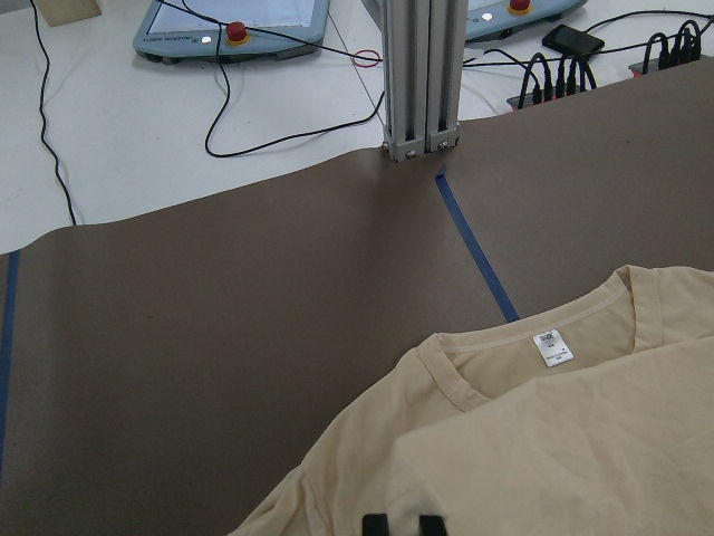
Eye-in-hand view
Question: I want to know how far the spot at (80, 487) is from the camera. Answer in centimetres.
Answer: Somewhere near 36.0 centimetres.

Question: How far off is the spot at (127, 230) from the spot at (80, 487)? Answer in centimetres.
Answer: I get 22.8 centimetres.

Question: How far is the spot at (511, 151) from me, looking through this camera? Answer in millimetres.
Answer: The spot at (511, 151) sits about 500 millimetres away.

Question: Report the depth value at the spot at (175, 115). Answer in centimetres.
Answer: Roughly 73.3 centimetres from the viewpoint.

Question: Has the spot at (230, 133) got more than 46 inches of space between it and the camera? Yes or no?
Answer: No.

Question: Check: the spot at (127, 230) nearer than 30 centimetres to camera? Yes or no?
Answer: No.

